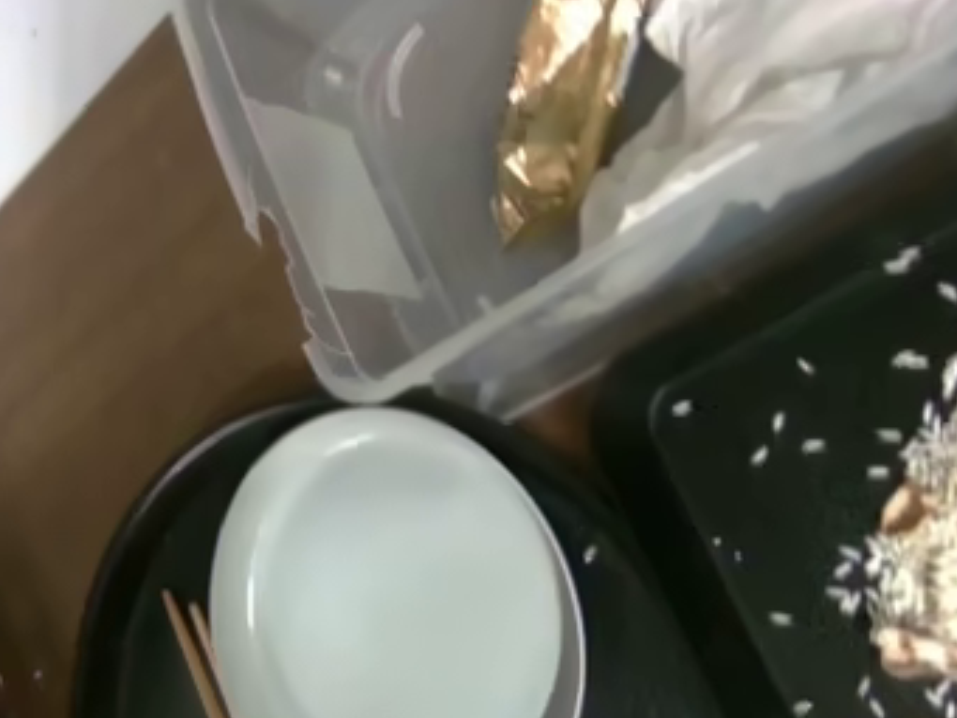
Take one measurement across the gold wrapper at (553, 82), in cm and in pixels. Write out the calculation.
True size ≈ 4.0 cm
Endpoints: (513, 74), (621, 96)
Apparent size = √((621 − 513)² + (96 − 74)²) = 110 px
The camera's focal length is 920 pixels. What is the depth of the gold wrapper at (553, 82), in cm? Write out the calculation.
Distance from the camera = focal length × true size ÷ apparent size = 920 × 4.0 ÷ 110 = 33.5 cm
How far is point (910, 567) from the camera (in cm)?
29.6
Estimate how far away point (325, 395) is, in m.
0.403
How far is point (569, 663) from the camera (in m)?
0.354
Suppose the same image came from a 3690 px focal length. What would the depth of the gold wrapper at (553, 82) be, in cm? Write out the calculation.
Distance from the camera = focal length × true size ÷ apparent size = 3690 × 4.0 ÷ 110 = 134.2 cm
